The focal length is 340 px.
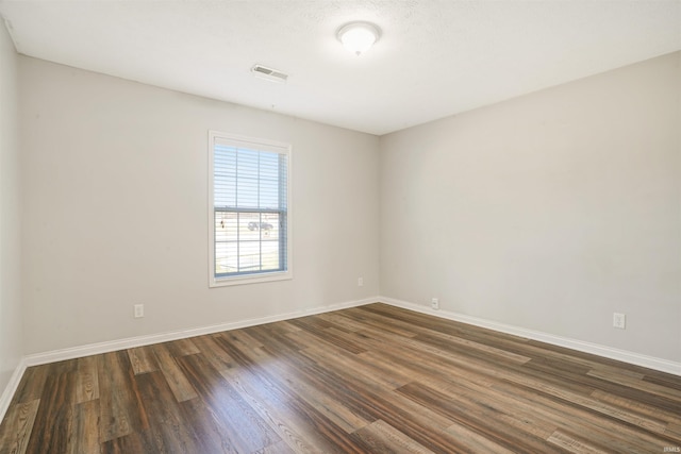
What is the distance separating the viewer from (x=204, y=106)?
12.3 feet

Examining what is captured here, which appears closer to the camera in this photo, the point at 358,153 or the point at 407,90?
the point at 407,90

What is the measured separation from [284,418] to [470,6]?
283 cm

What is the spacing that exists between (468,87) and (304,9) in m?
1.97

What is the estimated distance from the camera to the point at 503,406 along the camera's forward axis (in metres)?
2.24

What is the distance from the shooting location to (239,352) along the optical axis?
3.21 metres

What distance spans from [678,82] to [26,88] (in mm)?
5293

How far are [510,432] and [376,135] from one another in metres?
4.32

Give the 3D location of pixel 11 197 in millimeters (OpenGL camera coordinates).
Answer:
(-2390, 216, -2496)

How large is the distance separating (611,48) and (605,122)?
2.23ft

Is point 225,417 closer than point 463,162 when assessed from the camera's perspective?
Yes

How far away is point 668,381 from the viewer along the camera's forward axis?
8.54 ft

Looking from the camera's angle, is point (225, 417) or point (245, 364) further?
point (245, 364)

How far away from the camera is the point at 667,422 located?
205 cm

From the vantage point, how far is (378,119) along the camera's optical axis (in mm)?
4574

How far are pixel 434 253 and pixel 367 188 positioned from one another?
1440 mm

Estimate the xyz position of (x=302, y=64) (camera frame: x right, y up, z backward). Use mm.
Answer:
(-329, 1416, -2992)

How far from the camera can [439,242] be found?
4.52 meters

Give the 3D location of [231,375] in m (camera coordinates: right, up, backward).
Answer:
(-0.86, -1.17, -2.71)

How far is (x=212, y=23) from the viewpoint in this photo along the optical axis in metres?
2.38

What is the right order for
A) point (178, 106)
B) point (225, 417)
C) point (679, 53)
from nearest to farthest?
point (225, 417) → point (679, 53) → point (178, 106)

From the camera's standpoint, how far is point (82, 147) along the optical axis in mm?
3090

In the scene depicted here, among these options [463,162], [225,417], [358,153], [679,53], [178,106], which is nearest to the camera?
[225,417]
